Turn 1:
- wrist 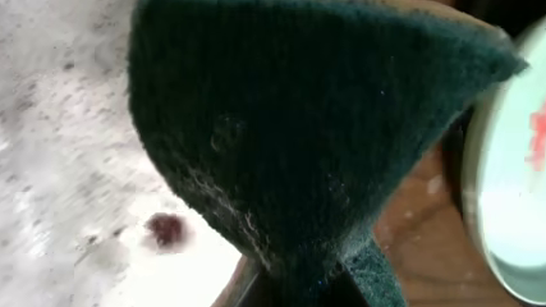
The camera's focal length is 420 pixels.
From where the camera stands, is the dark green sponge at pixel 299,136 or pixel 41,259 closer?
The dark green sponge at pixel 299,136
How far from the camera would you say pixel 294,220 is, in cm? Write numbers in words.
Eight centimetres
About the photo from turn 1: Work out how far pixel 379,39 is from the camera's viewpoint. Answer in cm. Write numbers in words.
Seven centimetres
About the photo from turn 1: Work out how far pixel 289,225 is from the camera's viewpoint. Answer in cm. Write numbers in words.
Eight centimetres
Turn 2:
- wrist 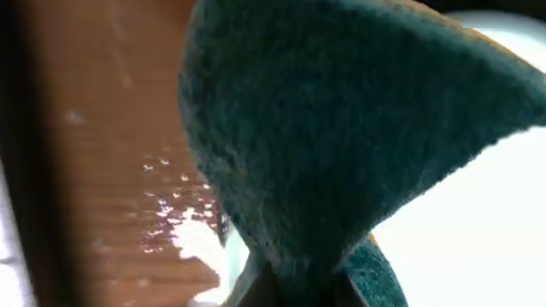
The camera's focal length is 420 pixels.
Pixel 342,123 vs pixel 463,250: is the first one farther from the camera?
No
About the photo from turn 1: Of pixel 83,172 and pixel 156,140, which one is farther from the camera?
Pixel 83,172
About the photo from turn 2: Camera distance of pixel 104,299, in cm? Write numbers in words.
Twenty centimetres
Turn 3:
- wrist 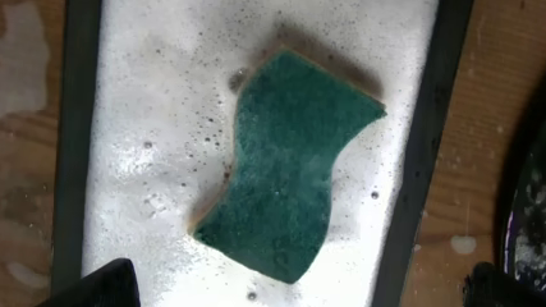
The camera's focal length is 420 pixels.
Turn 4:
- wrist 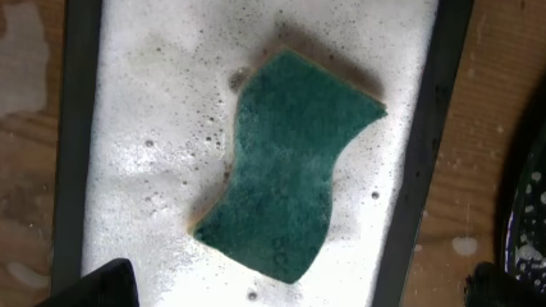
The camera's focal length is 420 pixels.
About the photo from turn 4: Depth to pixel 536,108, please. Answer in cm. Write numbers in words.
Twenty-five centimetres
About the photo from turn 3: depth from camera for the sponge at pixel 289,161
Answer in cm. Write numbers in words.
Twenty-two centimetres
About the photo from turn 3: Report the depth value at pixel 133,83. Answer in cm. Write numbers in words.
Twenty-two centimetres
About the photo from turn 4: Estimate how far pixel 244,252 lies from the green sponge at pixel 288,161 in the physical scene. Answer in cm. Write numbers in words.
Six centimetres
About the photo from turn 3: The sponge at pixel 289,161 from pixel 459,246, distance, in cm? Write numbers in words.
Fourteen centimetres
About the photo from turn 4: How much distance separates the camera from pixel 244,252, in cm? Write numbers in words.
Twenty-three centimetres
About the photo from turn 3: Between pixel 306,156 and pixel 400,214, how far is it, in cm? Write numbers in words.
Seven centimetres
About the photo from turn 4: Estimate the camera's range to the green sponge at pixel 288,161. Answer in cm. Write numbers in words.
Twenty-two centimetres
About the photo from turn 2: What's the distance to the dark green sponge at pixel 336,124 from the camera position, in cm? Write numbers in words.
Seven centimetres
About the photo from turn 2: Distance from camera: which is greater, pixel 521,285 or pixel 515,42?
Pixel 521,285
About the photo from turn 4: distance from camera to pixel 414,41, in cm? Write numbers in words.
Twenty-two centimetres
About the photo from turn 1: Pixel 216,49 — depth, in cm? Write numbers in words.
Eight centimetres
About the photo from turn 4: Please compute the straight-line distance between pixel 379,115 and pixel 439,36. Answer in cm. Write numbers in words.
Six centimetres
